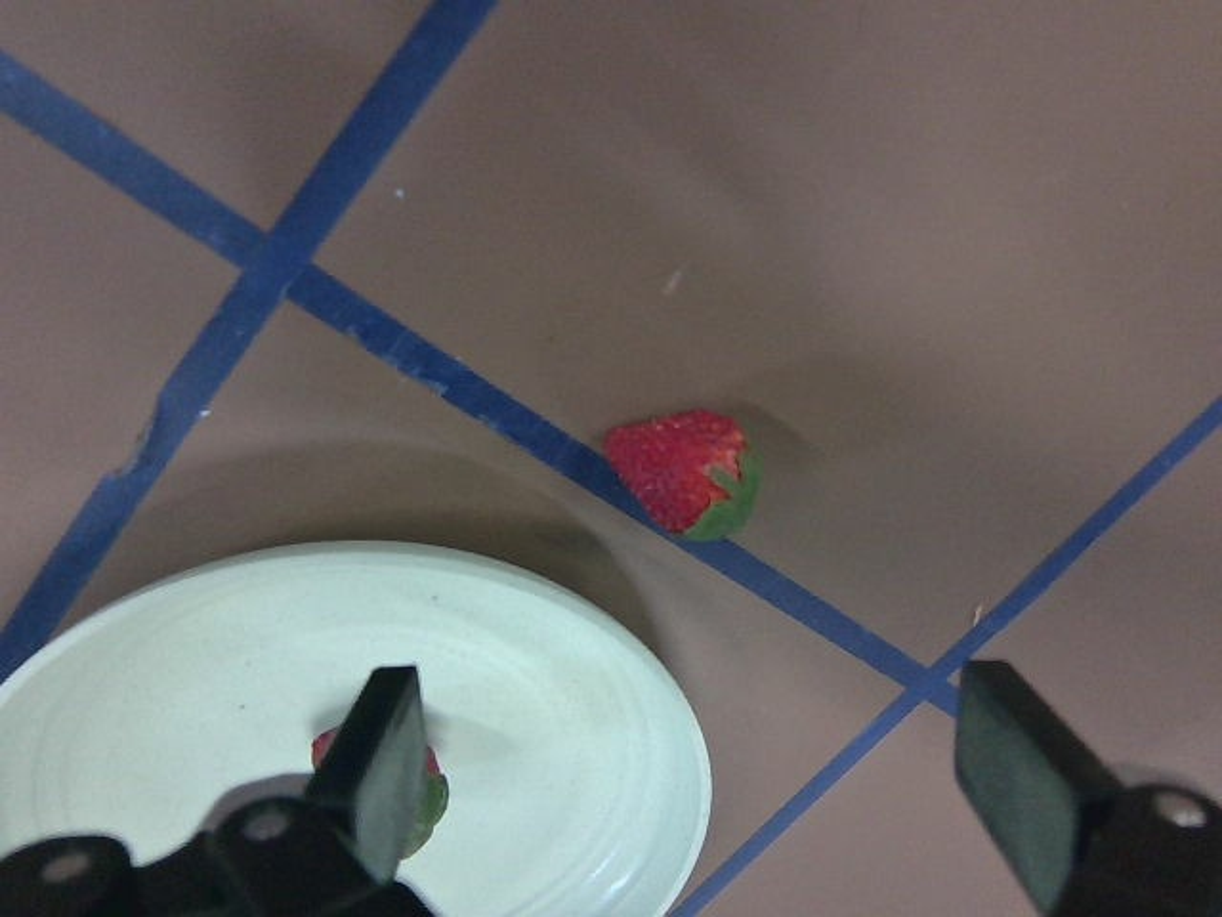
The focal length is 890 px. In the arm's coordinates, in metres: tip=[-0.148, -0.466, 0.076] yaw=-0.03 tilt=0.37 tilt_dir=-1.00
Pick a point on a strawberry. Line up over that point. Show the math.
Strawberry: at (684, 463)
Going straight down, the gripper lands at: (618, 482)
Error right in the picture ≈ 0.014 m
Error up in the picture ≈ 0.009 m
Picture right, in the arm's axes = (cos(yaw), sin(yaw)) = (cos(-0.03), sin(-0.03)) = (1.000, -0.030)
Picture up, in the arm's axes = (-sin(yaw), cos(yaw)) = (0.030, 1.000)
Move = error right · picture right + error up · picture up = 0.014 · (1.000, -0.030) + 0.009 · (0.030, 1.000) = (0.014, 0.009) m
Target = tip + move = (-0.148, -0.466) + (0.014, 0.009) = (-0.134, -0.457) m
Length of the move = √(0.014² + 0.009²) = 0.017 m
Lined up before moving (within 0.02 m)? 0.017 < 0.02, so yes
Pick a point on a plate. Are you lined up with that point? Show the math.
Plate: at (193, 692)
Going straight down, the gripper lands at: (618, 482)
Error right in the picture ≈ -0.111 m
Error up in the picture ≈ -0.049 m
Picture right, in the arm's axes = (cos(yaw), sin(yaw)) = (cos(-0.03), sin(-0.03)) = (1.000, -0.030)
Picture up, in the arm's axes = (-sin(yaw), cos(yaw)) = (0.030, 1.000)
Move = error right · picture right + error up · picture up = -0.111 · (1.000, -0.030) + (-0.049) · (0.030, 1.000) = (-0.112, -0.046) m
Target = tip + move = (-0.148, -0.466) + (-0.112, -0.046) = (-0.260, -0.512) m
Length of the move = √((-0.112)² + (-0.046)²) = 0.121 m
Lined up (within 0.02 m)? 0.121 ≥ 0.02, so no
